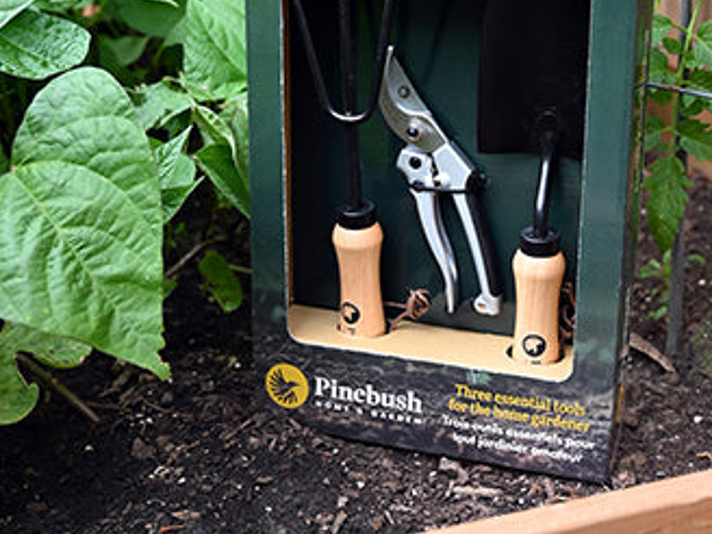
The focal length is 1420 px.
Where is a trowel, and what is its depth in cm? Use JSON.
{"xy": [535, 126], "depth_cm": 100.7}
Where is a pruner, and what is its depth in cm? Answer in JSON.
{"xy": [437, 183], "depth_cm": 102.0}
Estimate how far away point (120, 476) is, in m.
0.97
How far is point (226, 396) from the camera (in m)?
1.04
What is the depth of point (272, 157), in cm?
97.3
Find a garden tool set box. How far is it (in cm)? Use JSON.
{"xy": [446, 168], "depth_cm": 101.8}
